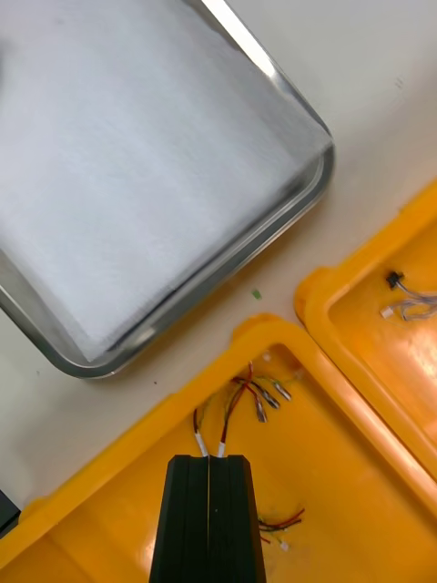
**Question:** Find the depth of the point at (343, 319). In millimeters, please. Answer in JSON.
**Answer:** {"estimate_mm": 286}

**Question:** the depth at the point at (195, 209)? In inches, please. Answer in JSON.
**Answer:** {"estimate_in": 10.8}

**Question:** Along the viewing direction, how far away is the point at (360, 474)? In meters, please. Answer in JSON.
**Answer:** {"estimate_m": 0.300}

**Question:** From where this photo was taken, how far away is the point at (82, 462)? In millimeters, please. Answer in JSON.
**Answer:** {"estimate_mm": 309}

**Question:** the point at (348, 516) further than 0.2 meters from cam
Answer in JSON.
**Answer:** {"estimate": true}

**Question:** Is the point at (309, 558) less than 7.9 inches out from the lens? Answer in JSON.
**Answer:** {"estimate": false}

